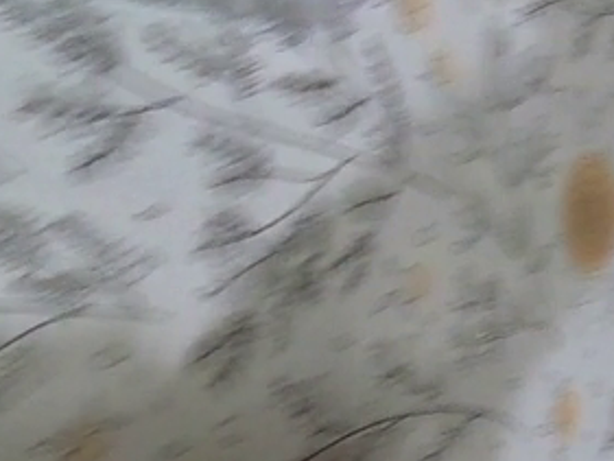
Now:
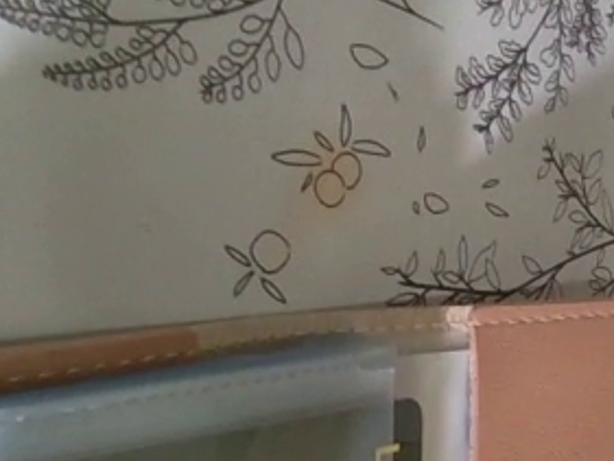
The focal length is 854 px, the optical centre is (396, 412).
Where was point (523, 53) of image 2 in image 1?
[245, 321]
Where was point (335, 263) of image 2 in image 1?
out of view
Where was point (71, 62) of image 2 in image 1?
out of view
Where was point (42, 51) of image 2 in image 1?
out of view
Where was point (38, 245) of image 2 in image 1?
out of view
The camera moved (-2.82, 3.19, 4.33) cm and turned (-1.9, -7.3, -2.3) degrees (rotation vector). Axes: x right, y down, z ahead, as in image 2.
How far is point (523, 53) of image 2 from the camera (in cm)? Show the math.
Match in image 1: (245, 321)
Lens distortion: small
Corrected for the turn = (245, 321) rotated by (1.9, 7.3, 2.3) degrees = (359, 290)
Parallax in y = 290 - 53 = 237 px
Pixels from centre = 290 - 412 = -122 px
Depth = (focal length · move down - pixels from centre · move ahead) / parallax = (854 · 3.19 - (-122) · 4.33) / 237 = (2724.26 - (-528.26)) / 237 = 3252.52 / 237 = 13.7 cm
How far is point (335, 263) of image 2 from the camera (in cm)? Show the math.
Match in image 1: out of view, so can't triangulate
Estimated depth ≈ 11.9 cm
